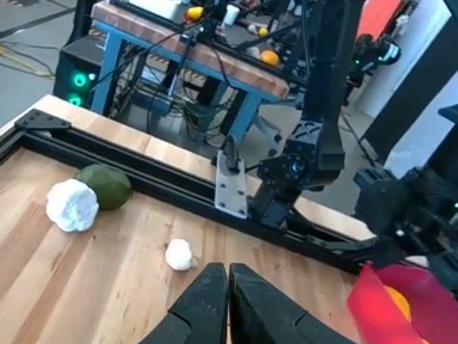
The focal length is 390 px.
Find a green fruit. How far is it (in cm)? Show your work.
Position in the image: (105, 178)
Edges: (91, 165), (123, 203)
Size in pixels = sqrt((123 - 91)^2 + (203 - 165)^2) = 50 px
Actual size: about 6.1 cm
Depth = focal length * actual size / size in pixels = 390 * 6.1 / 50 = 47.6 cm
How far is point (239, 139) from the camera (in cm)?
167.6
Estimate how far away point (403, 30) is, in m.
3.960
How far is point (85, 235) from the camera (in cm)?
44.4
